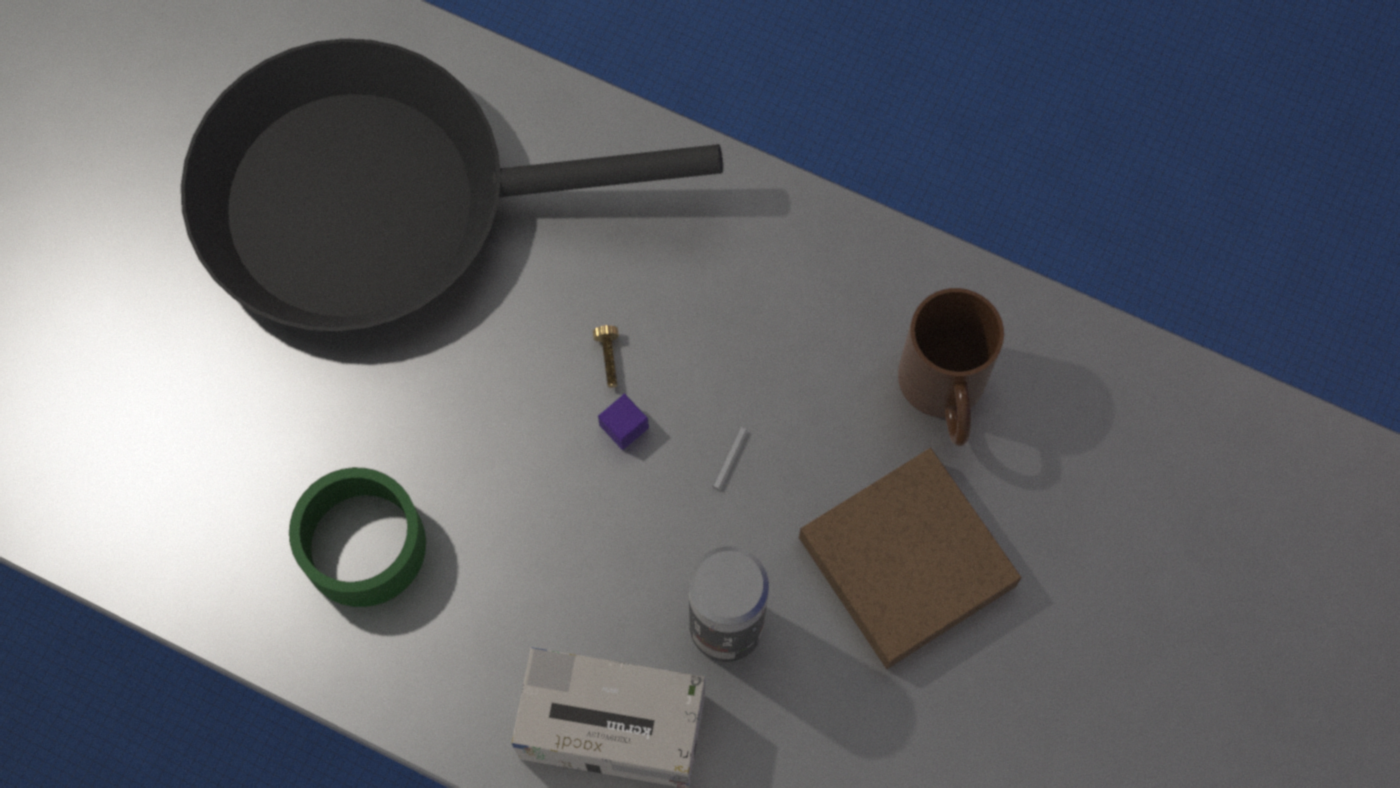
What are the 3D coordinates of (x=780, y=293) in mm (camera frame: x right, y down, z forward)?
(61, -76, 1563)

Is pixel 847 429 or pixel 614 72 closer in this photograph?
pixel 847 429

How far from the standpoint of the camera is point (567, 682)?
139.7 centimetres

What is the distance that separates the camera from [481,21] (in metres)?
2.577

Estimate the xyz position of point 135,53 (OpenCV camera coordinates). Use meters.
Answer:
(-0.446, -0.269, 1.627)

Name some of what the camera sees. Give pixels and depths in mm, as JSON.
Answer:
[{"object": "cube", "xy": [623, 421], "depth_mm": 1503}, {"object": "mug", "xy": [955, 346], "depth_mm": 1546}]

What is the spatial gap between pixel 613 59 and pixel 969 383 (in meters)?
1.209

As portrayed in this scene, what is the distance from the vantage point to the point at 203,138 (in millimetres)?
1560

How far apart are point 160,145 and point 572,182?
0.333 meters

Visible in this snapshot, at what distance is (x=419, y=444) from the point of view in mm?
1525

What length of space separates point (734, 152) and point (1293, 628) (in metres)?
0.549

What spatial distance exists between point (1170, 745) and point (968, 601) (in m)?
0.175

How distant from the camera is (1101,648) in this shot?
147.7cm

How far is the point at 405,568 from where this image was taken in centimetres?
145.4

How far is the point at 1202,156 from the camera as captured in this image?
251.9cm

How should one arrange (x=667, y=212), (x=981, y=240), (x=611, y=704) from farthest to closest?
(x=981, y=240), (x=667, y=212), (x=611, y=704)

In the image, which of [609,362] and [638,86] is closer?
[609,362]

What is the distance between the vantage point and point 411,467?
1.519 metres
